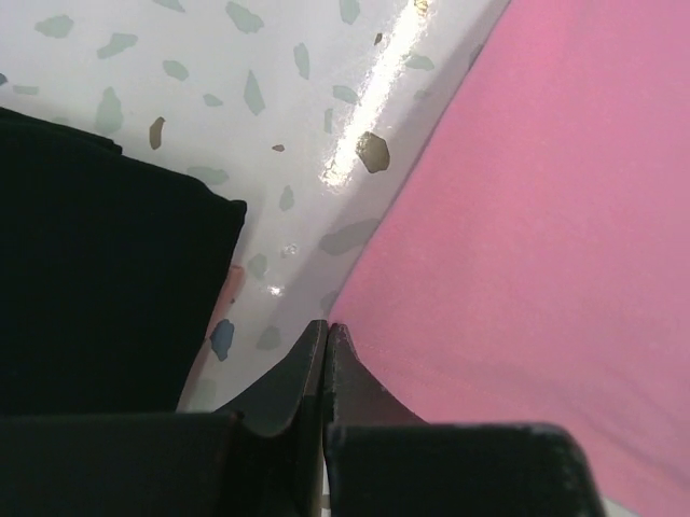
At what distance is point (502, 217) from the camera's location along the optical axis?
0.629ft

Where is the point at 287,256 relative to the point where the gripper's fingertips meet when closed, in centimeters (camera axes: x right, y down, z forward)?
(-2.1, -2.7, 4.4)

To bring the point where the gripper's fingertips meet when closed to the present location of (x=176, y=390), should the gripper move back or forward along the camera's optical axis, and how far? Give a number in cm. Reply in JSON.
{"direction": "forward", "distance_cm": 2.1}

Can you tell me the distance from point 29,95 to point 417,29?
0.562ft

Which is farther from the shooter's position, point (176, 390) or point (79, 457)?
point (176, 390)

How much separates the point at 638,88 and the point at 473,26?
0.079 meters

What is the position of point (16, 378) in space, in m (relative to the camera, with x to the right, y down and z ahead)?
(-0.127, 0.044, 0.158)

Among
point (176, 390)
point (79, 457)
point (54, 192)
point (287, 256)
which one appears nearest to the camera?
point (79, 457)

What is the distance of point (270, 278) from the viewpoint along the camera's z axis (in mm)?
193

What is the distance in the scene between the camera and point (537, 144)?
18.8cm

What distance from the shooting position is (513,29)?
0.597 feet

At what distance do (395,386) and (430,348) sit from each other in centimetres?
2.4

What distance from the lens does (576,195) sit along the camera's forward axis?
192 mm

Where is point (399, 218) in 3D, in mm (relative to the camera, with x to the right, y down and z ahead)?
(21, -20, 189)

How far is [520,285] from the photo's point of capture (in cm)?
19.5

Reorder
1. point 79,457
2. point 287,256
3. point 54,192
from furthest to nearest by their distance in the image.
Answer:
point 287,256 → point 54,192 → point 79,457

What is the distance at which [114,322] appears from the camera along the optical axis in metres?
0.157

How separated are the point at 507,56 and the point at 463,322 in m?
0.120

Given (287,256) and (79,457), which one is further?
(287,256)

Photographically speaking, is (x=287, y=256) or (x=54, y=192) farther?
(x=287, y=256)

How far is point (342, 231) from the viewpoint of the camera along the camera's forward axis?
0.192 meters

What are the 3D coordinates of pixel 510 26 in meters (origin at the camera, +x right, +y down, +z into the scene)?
(0.069, -0.103, 0.182)

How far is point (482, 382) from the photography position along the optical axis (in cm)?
19.9

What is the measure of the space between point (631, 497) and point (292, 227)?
21.7cm

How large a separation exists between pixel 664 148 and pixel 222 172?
0.662 feet

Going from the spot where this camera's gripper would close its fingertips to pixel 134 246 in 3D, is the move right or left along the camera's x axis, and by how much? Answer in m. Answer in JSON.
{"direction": "left", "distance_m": 0.072}

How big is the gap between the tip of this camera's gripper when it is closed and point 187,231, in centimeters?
6.4
